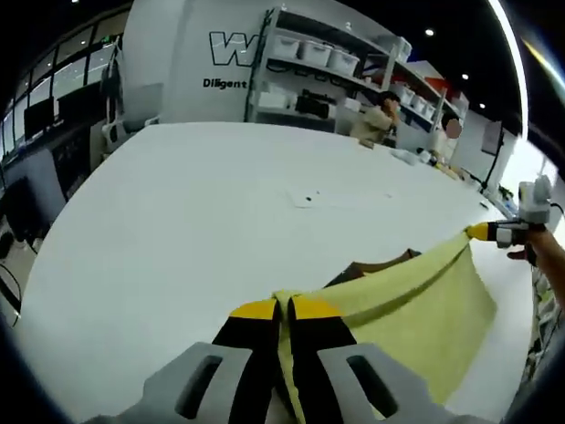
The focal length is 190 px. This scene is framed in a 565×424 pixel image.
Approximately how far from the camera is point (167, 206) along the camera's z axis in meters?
0.250

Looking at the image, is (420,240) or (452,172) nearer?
(420,240)

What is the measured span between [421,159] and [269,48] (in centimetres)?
154.0

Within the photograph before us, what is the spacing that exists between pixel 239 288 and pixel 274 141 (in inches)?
19.92

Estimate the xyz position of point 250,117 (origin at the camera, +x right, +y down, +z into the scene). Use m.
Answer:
(-0.345, -1.008, 1.871)

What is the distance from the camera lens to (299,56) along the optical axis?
148.4cm

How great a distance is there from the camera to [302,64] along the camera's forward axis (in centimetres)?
146.0

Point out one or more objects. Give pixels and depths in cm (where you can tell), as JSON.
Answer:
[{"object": "table stand shelves", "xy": [320, 72]}, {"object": "yellow garment", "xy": [421, 301], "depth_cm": 16.5}, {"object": "white table", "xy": [193, 222], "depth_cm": 23.5}]

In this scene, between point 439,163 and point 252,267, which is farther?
point 439,163

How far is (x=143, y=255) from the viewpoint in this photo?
0.574 ft

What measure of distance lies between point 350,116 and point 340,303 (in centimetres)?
217.8

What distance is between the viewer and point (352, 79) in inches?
64.36

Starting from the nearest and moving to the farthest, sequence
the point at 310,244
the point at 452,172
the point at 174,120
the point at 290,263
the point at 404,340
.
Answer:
the point at 404,340 < the point at 290,263 < the point at 310,244 < the point at 452,172 < the point at 174,120

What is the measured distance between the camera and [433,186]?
611mm

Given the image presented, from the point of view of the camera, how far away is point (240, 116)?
7.044 feet

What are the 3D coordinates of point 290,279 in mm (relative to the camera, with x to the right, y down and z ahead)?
(8, 70, 193)

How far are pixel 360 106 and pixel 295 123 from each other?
2.940ft

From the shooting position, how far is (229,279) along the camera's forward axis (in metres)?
0.181
